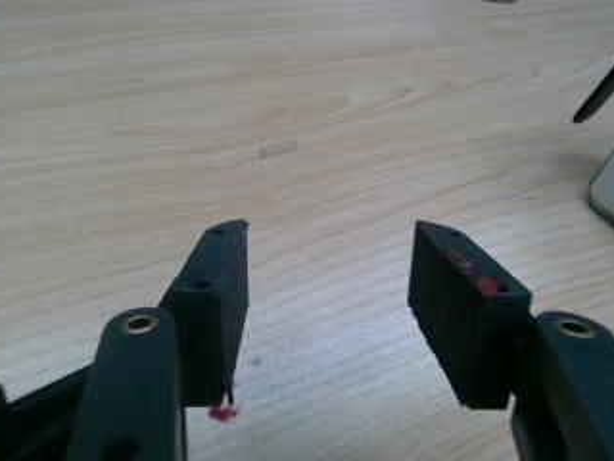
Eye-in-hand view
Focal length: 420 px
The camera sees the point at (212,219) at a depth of 18.3 cm.
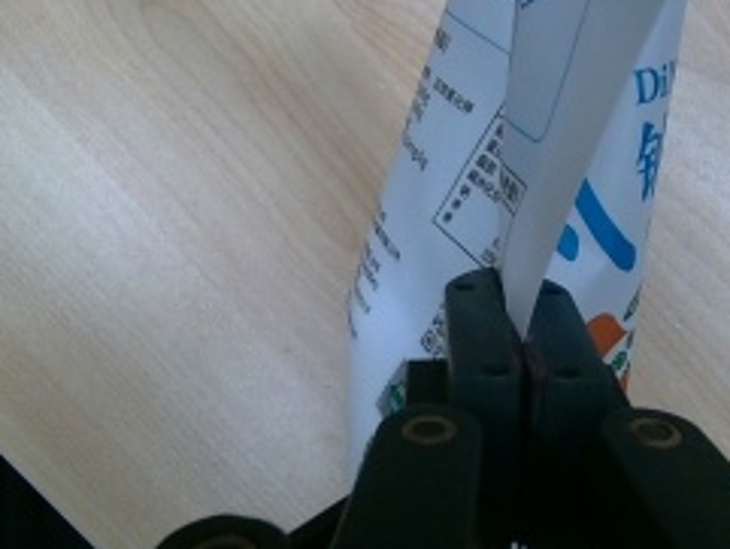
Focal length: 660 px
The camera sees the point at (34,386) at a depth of 23.1 cm.
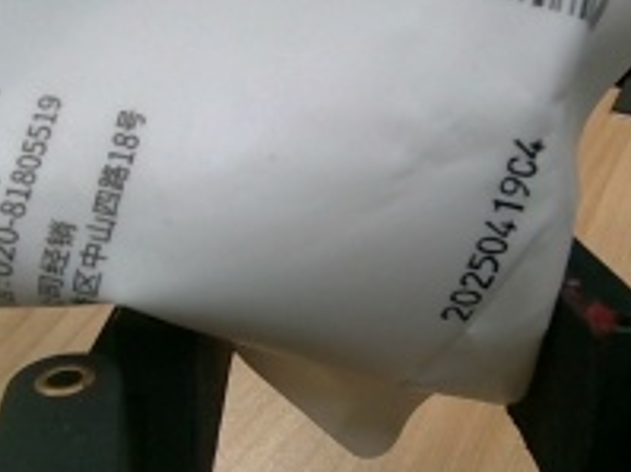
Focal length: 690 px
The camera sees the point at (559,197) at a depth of 6.4 cm.
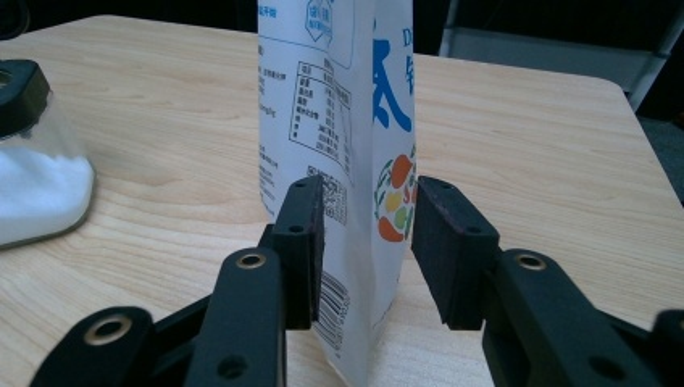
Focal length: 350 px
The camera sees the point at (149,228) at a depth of 21.2 cm.
